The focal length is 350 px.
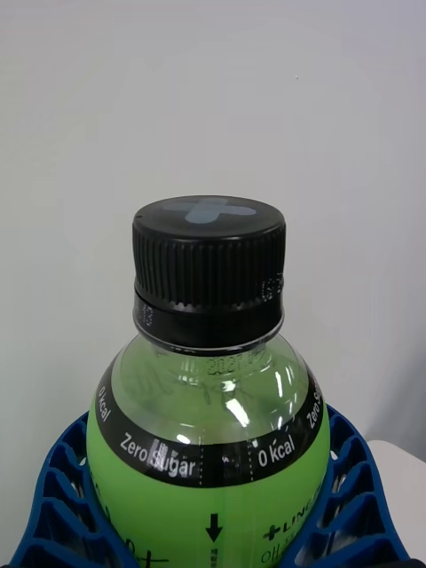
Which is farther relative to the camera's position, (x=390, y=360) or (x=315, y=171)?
(x=390, y=360)

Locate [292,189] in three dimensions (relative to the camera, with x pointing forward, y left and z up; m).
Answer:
(0.280, -0.065, 0.077)

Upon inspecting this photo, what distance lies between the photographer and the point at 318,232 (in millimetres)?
317

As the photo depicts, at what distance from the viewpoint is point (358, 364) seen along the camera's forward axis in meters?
0.460

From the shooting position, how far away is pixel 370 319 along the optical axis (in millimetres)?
439

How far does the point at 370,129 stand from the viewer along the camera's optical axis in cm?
32.4

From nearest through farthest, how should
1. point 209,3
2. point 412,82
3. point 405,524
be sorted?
point 209,3
point 412,82
point 405,524

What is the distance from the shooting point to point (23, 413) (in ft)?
0.702

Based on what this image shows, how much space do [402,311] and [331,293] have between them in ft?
0.644

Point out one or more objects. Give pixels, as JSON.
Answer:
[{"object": "PET bottle", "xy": [209, 461]}]

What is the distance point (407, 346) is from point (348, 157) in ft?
1.175

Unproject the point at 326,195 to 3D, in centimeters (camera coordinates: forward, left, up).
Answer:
(31.0, -10.2, 8.0)

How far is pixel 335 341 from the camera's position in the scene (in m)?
0.396

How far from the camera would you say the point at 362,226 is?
36.3cm

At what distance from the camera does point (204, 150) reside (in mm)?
219

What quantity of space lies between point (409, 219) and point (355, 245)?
11.2cm

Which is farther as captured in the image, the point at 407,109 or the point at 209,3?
the point at 407,109

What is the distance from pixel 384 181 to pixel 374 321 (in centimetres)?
18.0
